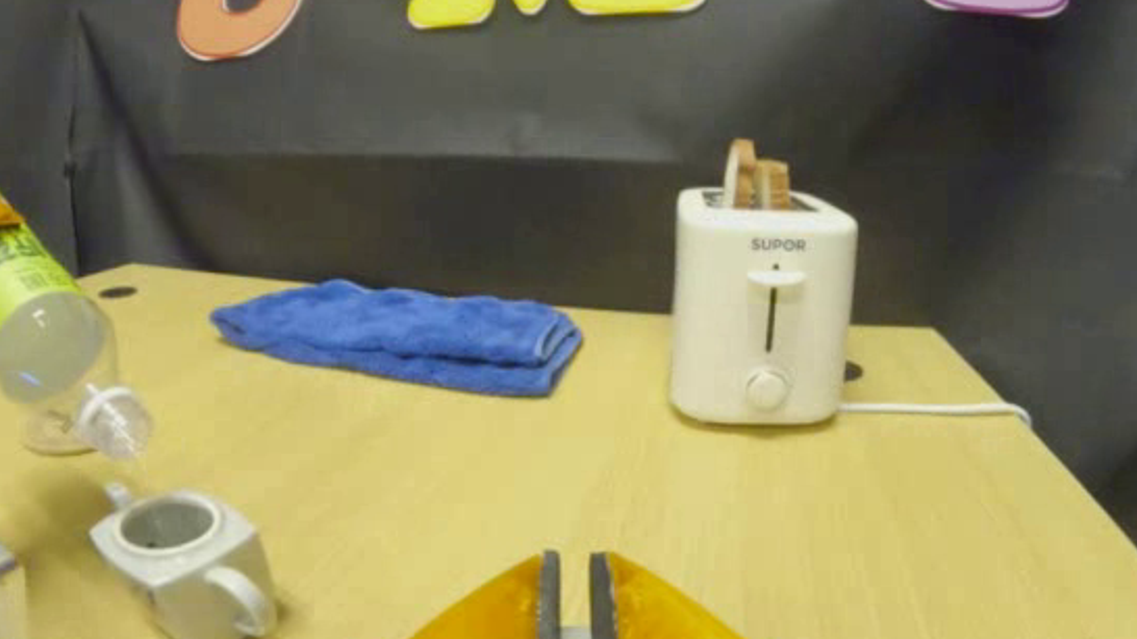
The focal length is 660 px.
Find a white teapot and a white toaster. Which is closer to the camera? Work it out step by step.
White teapot: pixel (186, 567), depth ≈ 18.0 cm
White toaster: pixel (765, 309), depth ≈ 41.2 cm
Compare the depths: 18.0 < 41.2
Closer: white teapot
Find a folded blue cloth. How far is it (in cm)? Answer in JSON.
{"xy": [398, 334], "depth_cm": 56.2}
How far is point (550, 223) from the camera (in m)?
0.697
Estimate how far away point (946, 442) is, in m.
0.396
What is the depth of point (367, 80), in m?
0.732
